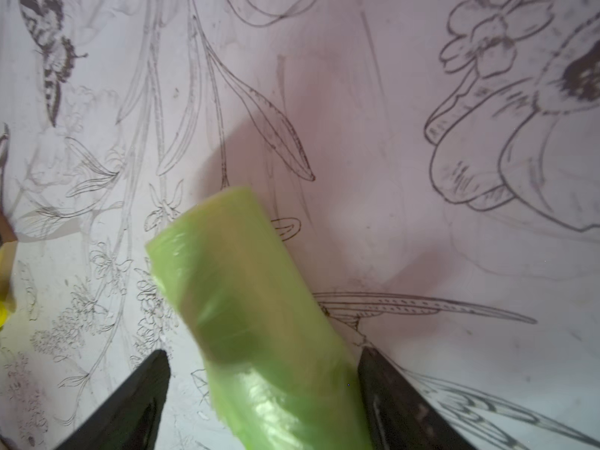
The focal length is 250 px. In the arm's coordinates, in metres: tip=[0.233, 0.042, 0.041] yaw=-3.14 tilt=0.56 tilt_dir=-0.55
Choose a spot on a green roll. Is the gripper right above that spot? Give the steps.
Green roll: at (251, 304)
Spot straight below the gripper: (264, 364)
Gap right in the picture ≈ -0.004 m
Gap up in the picture ≈ 0.024 m
Picture right, in the arm's axes = (cos(yaw), sin(yaw)) = (cos(-3.14), sin(-3.14)) = (-1.000, -0.002)
Picture up, in the arm's axes = (-sin(yaw), cos(yaw)) = (0.002, -1.000)
Move = gap right × picture right + gap up × picture up = -0.004 × (-1.000, -0.002) + 0.024 × (0.002, -1.000) = (0.004, -0.024) m
New position = tip + move = (0.233, 0.042) + (0.004, -0.024) = (0.237, 0.018) m
Length of the move = √(0.004² + (-0.024)²) = 0.024 m
Lined up (within 0.02 m)? 0.024 ≥ 0.02, so no
